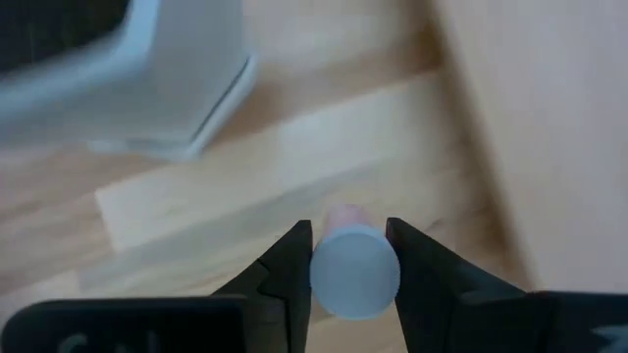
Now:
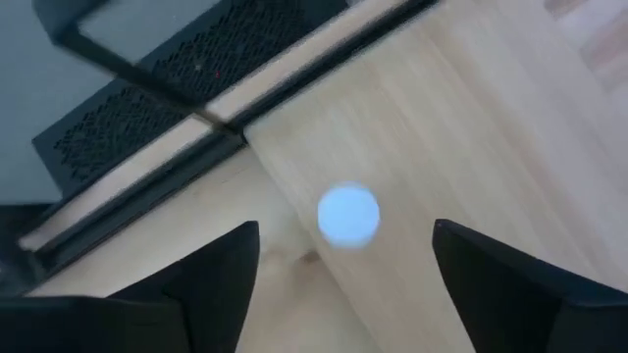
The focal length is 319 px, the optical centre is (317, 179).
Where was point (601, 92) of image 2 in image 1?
out of view
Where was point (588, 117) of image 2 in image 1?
out of view
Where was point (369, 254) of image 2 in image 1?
out of view
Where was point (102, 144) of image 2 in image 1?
out of view
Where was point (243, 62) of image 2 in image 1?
out of view
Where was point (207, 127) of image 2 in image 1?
out of view
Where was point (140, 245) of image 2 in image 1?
out of view
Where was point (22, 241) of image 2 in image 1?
out of view
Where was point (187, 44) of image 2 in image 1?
out of view
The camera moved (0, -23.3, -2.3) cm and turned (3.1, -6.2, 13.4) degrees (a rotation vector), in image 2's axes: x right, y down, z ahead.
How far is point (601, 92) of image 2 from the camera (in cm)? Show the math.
In image 1: out of view, so can't triangulate
Estimated depth ≈ 18.8 cm
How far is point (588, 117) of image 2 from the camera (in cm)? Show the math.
In image 1: out of view, so can't triangulate
Estimated depth ≈ 18.8 cm
